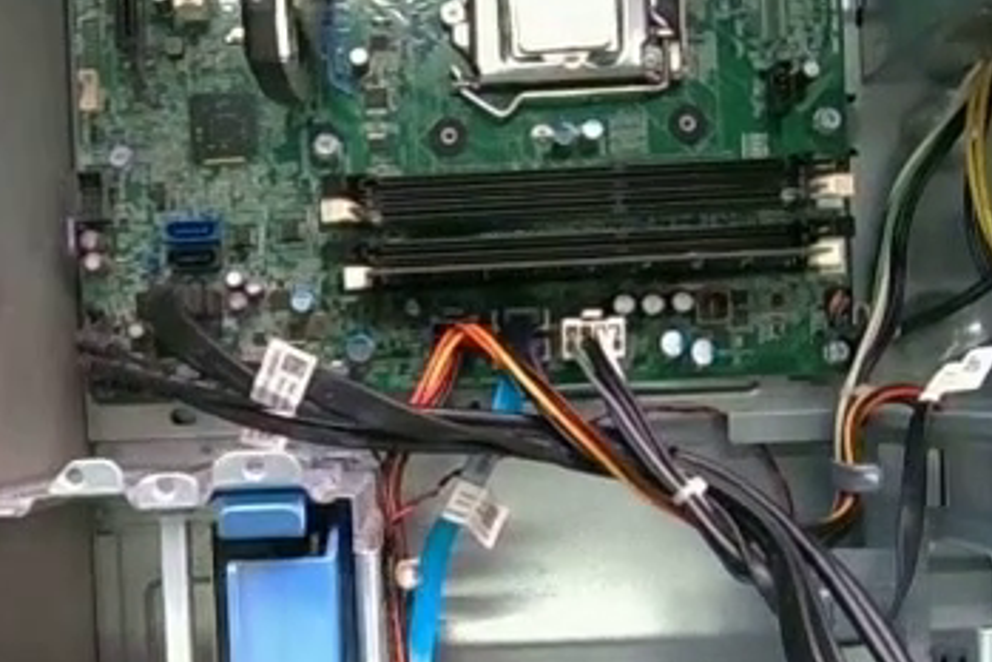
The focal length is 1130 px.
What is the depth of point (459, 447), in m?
0.307
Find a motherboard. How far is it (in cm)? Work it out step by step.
Location: (456, 18)
Opposite edges: (75, 61), (845, 61)
Span in pixels = 845 - 75 = 770 px
Physical span ≈ 24.2 cm
Distance from the camera = focal length * physical span / span in pixels = 1130 * 24.2 / 770 = 35.5 cm
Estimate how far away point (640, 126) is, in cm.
35.1
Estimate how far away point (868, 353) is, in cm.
33.9
